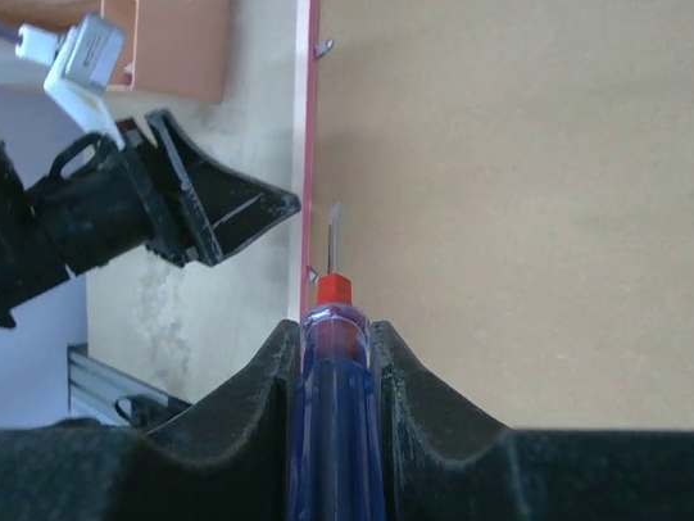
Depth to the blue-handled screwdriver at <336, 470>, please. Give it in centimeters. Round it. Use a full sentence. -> In camera coordinates, the blue-handled screwdriver at <336, 470> has a depth of 10 cm.
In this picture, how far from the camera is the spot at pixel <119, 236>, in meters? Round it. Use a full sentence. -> The spot at pixel <119, 236> lies at roughly 0.34 m from the camera.
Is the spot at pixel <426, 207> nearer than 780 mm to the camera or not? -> yes
